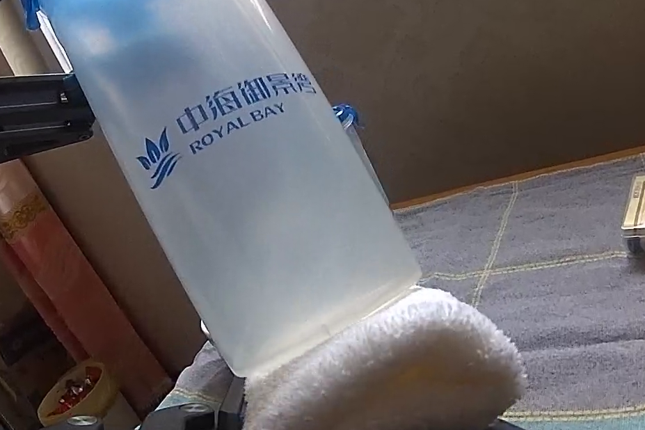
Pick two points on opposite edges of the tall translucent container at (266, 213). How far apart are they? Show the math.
Physical span ≈ 6.1 cm
Edge pixels: (135, 193), (322, 93)
Apparent span = √((322 - 135)² + (193 - 93)²) = 212 px
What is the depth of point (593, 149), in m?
0.654
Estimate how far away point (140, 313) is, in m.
1.476
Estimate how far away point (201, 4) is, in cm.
13.5
